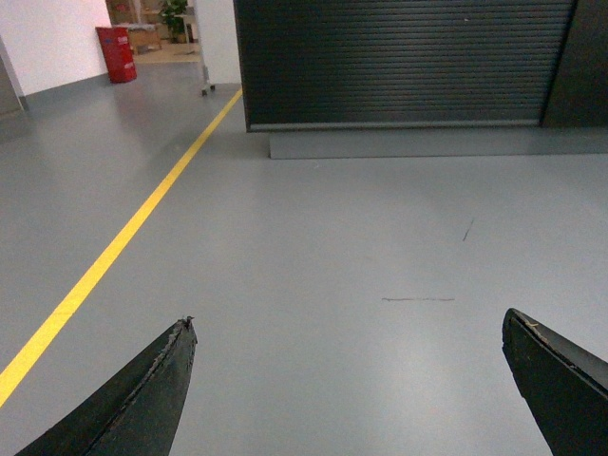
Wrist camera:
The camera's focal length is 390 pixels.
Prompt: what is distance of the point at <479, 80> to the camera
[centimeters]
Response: The depth is 165.1 cm.

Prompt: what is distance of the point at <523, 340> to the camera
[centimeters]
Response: The depth is 8.9 cm.

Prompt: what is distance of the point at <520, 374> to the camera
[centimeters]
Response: The depth is 9.1 cm.

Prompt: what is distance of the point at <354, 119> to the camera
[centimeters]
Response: The depth is 173.7 cm.

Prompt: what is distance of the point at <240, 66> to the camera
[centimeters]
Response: The depth is 161.1 cm.

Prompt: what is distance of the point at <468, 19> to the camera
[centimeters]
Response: The depth is 153.5 cm.

